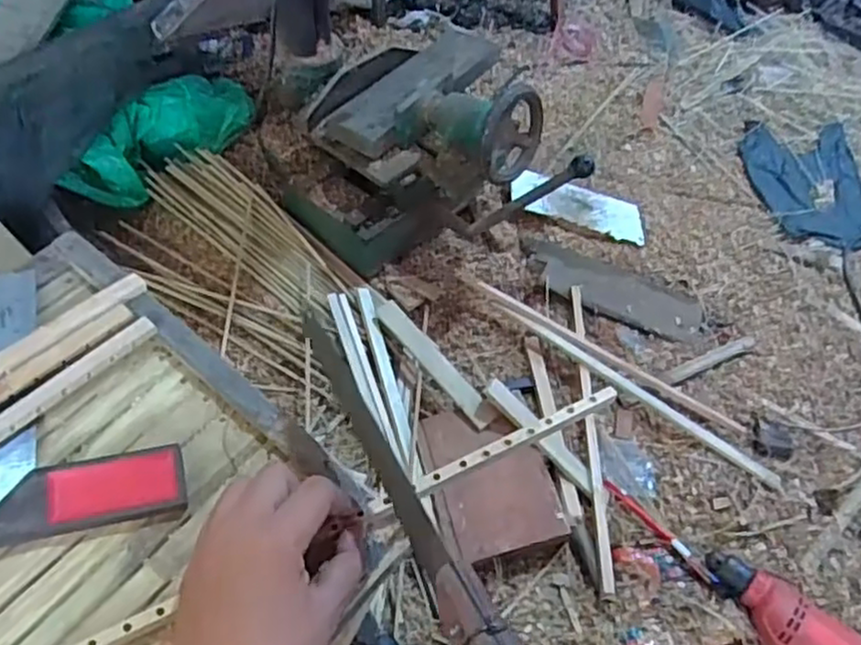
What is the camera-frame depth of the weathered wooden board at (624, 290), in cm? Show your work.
Edge pixels: (521, 248), (705, 321)
Physical span across the view ≈ 29.3 cm
Span in pixels = √((705 - 521)² + (321 - 248)²) = 198 px
Focal length ≈ 710 px
Depth = focal length × physical span / span in pixels = 710 × 29.3 / 198 = 105.1 cm
